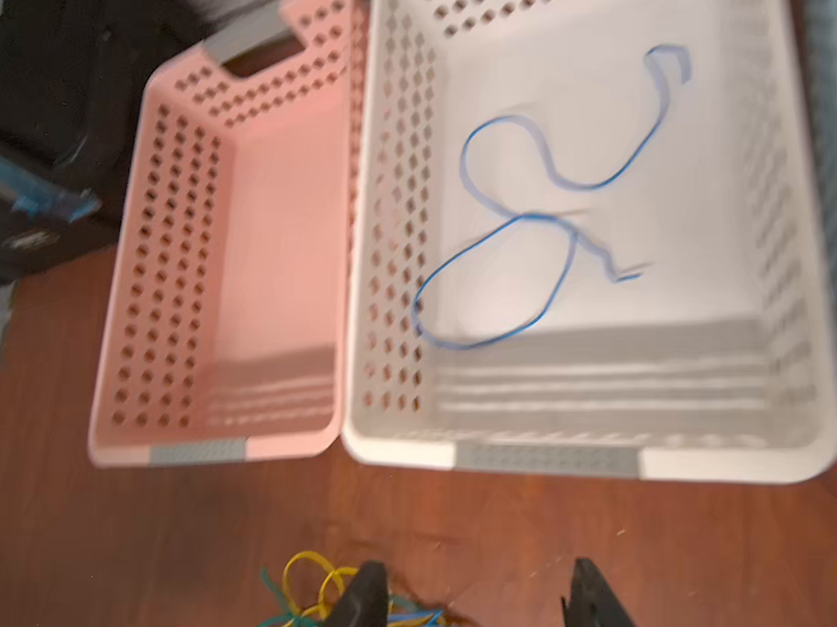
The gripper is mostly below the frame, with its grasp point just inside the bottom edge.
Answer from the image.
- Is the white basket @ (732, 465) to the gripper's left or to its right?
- Right.
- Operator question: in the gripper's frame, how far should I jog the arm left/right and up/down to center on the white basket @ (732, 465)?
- 9.0cm to the right / 2.7cm down.
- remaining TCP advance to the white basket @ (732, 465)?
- About 6.5cm.
